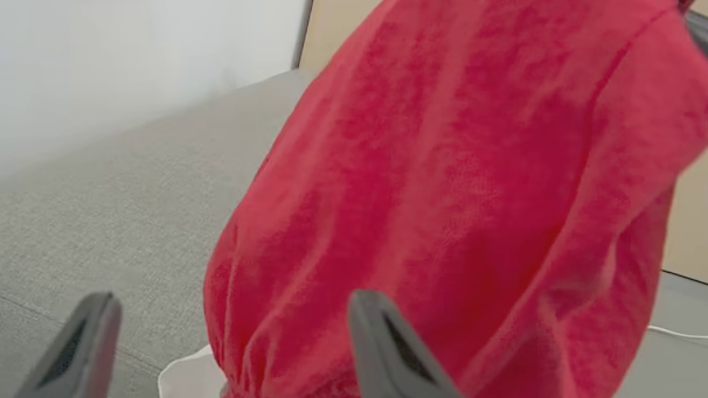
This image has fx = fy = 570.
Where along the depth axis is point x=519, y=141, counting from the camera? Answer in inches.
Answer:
Approx. 6.3 in
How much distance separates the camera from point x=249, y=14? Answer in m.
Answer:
Approx. 1.293 m
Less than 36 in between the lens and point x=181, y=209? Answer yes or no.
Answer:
Yes
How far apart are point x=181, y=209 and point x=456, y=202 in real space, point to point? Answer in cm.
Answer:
Approx. 38.5 cm
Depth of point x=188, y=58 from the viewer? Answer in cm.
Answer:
Approx. 107.2 cm
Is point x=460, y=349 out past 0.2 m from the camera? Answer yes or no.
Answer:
No
